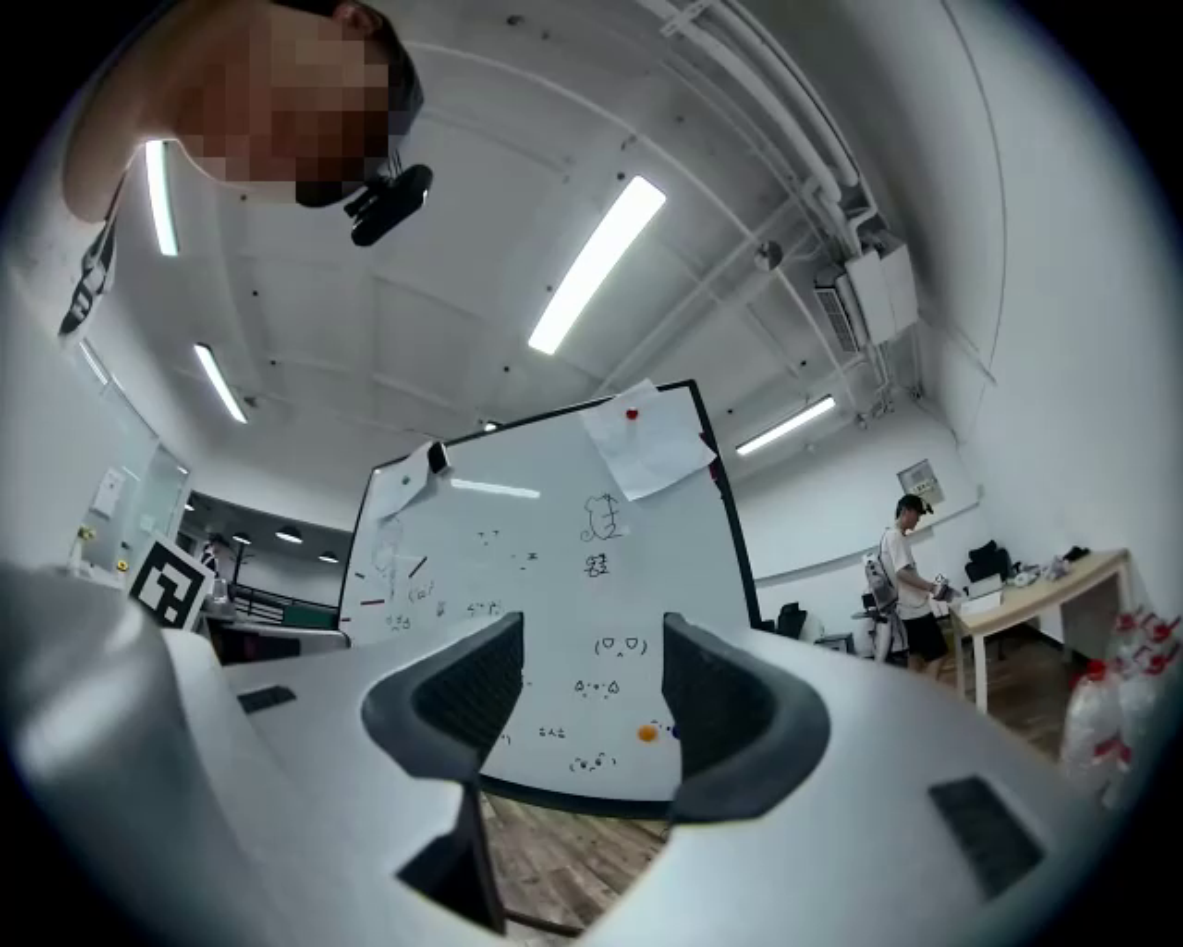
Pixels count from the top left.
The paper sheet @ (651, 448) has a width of 21.6 cm.
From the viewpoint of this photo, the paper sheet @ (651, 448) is 62.1 cm away.
